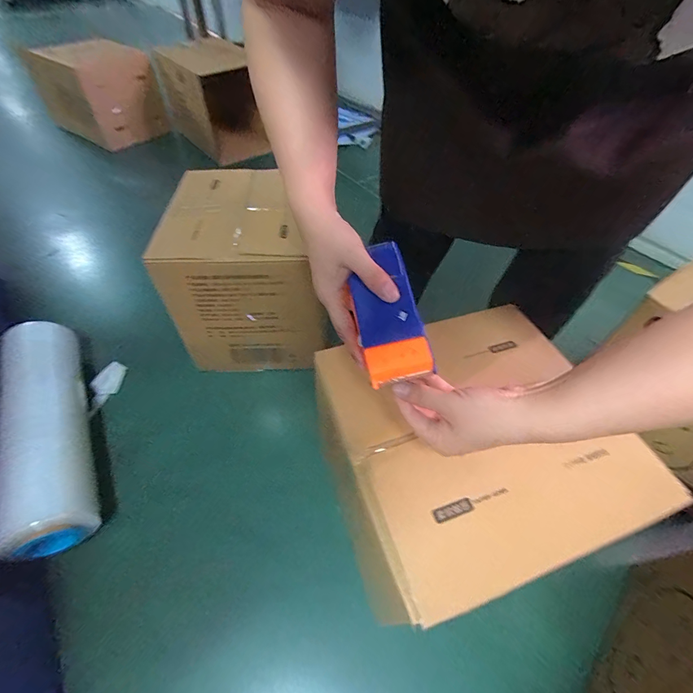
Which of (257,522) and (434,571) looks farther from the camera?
(257,522)

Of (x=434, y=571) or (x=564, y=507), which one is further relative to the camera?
(x=564, y=507)

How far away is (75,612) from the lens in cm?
56.3

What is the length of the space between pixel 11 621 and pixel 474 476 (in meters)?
0.70

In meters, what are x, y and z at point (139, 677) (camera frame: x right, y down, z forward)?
(-0.323, 0.515, 0.544)

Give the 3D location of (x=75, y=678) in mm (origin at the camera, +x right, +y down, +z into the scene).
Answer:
(-400, 491, 517)

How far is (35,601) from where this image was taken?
54.1cm

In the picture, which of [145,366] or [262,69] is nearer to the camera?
[262,69]

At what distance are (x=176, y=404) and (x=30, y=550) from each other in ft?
1.22

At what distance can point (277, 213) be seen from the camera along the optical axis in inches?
28.28

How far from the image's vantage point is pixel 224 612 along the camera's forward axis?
62.4 cm

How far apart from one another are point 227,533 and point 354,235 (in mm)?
674

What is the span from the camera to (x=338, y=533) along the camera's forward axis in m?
0.73

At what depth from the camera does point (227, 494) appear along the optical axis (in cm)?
76.5

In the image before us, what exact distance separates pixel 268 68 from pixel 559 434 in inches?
15.83

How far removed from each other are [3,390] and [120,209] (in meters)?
1.31

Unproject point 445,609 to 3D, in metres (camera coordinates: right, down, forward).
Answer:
(0.093, 0.248, 0.329)

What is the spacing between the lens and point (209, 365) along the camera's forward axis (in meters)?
0.85

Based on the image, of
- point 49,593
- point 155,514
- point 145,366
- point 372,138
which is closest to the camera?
point 372,138

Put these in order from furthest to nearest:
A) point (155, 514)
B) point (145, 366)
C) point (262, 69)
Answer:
point (145, 366), point (155, 514), point (262, 69)

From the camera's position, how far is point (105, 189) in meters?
1.60

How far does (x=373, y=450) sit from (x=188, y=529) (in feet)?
1.67

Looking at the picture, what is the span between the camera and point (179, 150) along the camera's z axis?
199.4 centimetres
